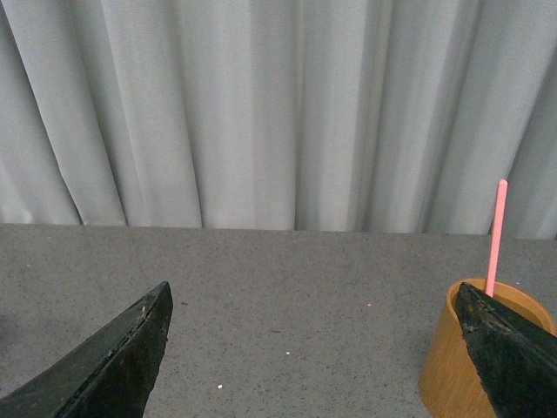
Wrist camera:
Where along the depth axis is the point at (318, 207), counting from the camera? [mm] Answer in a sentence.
Seen from the camera, the point at (318, 207) lies at a depth of 633 millimeters.
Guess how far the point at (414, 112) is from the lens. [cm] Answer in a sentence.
From the lens, the point at (414, 112) is about 54 centimeters away.
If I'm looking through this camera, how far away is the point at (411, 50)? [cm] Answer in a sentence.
The camera is separated from the point at (411, 50) by 50 centimeters.
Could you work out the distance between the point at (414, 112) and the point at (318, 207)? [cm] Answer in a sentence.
The point at (318, 207) lies at a distance from the point at (414, 112) of about 22 centimeters.
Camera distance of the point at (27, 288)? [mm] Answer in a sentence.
The camera sees the point at (27, 288) at a depth of 505 millimeters.
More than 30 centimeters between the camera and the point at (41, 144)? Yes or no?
yes
